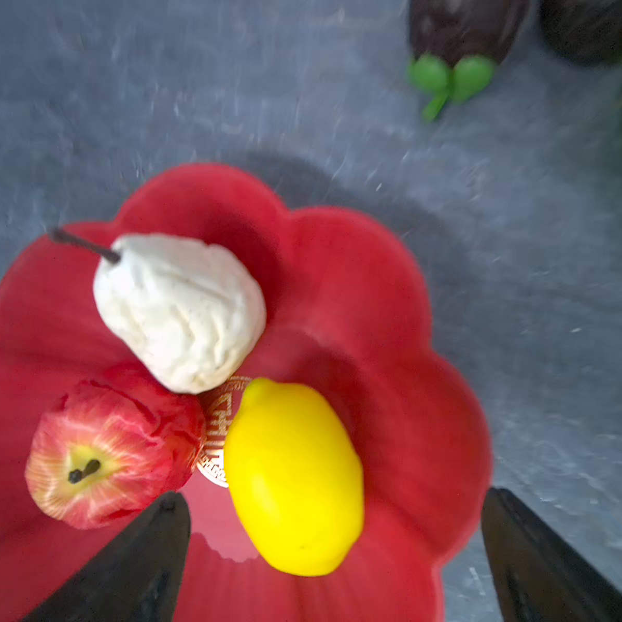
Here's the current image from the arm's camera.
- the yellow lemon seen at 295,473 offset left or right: left 0.6 inches
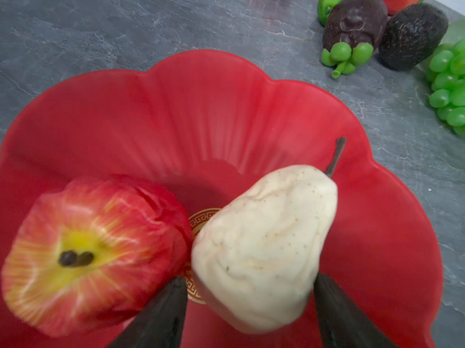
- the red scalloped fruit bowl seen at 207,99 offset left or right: left 1.2 inches
